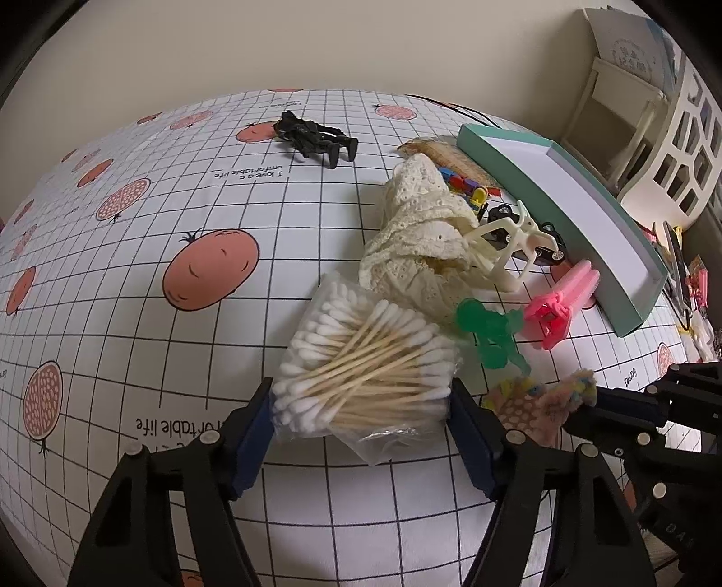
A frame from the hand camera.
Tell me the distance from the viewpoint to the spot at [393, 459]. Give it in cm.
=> 11.3
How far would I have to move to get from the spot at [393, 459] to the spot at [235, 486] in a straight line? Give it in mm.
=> 74
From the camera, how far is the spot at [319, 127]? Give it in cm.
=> 23.5
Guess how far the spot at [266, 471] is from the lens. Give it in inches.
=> 4.1
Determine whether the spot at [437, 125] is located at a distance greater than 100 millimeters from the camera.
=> Yep
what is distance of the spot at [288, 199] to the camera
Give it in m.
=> 0.196
